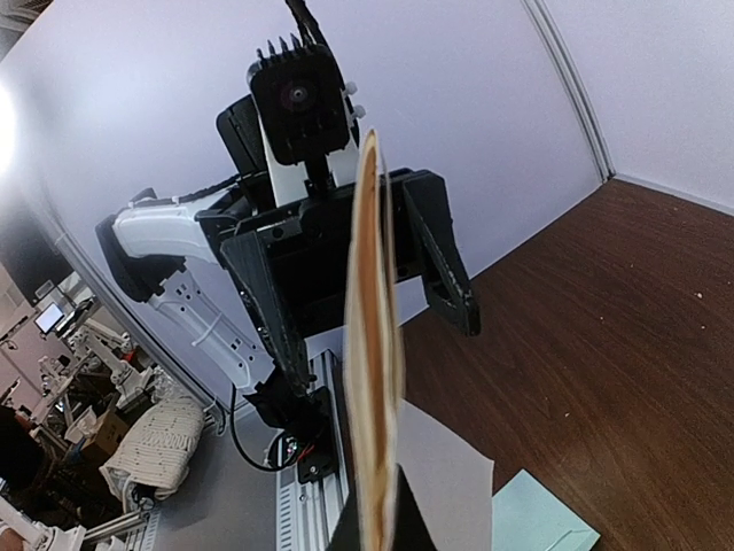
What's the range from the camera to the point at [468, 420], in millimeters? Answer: Somewhere near 463 mm.
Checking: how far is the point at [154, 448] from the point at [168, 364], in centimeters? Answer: Around 18.6 cm, point to point.
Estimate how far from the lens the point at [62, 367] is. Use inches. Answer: Maybe 116.3 in.
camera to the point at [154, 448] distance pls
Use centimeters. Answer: Somewhere near 67.3 cm.
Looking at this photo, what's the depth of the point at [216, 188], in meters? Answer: About 0.339 m from the camera.
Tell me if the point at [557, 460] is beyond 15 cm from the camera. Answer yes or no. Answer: yes
